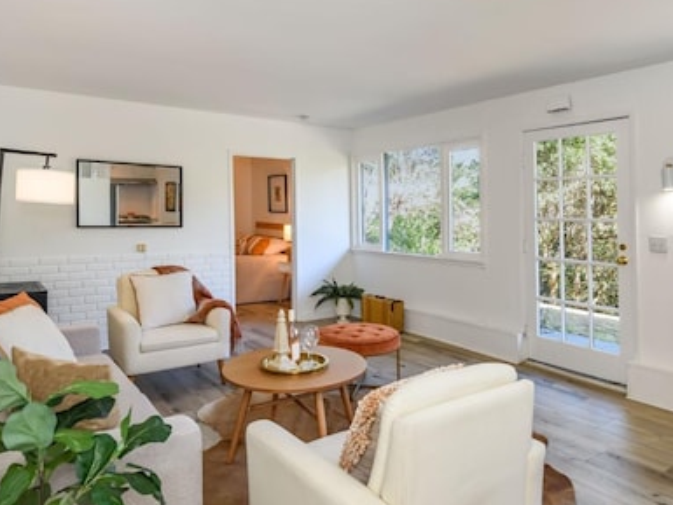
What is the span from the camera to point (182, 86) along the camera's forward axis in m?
4.68

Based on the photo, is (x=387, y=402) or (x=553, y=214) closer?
(x=387, y=402)

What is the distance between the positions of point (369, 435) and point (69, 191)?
364 centimetres

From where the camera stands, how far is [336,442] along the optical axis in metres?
1.97

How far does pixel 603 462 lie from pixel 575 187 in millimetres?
2226

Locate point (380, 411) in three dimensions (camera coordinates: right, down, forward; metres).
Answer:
(0.12, 0.43, 1.46)

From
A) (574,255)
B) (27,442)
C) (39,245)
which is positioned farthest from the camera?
(39,245)

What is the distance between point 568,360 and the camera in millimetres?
4283

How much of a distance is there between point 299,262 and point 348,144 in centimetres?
156

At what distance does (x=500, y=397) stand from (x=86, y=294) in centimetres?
459

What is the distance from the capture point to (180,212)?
5.67 metres

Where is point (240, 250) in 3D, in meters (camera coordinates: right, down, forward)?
(-1.50, -0.01, 8.97)

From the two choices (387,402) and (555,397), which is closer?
(387,402)

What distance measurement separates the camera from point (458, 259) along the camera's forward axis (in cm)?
531

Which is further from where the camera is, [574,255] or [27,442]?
[574,255]

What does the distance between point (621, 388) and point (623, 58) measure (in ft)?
7.46

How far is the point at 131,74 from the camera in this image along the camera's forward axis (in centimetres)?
433

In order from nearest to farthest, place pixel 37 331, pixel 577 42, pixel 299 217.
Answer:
pixel 37 331 < pixel 577 42 < pixel 299 217

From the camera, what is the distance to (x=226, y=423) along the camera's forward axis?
3.43 metres

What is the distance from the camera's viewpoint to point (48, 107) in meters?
5.01

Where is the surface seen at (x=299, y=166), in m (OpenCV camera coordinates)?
(-0.40, -0.96, 6.44)

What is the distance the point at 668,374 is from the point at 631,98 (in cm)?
191

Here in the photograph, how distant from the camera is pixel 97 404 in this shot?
149 centimetres
